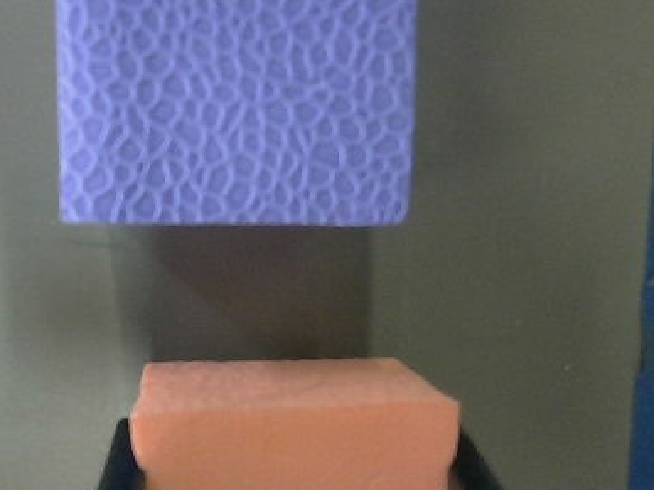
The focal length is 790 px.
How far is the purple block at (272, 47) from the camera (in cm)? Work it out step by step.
Real span ~ 5.8 cm
Edge pixels: (58, 47), (413, 47)
Apparent span = 413 - 58 = 355 px
Distance from the camera = focal length * real span / apparent span = 790 * 5.8 / 355 = 12.9 cm
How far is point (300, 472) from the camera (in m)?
0.136
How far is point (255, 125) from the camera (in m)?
0.129
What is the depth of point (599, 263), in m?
0.199
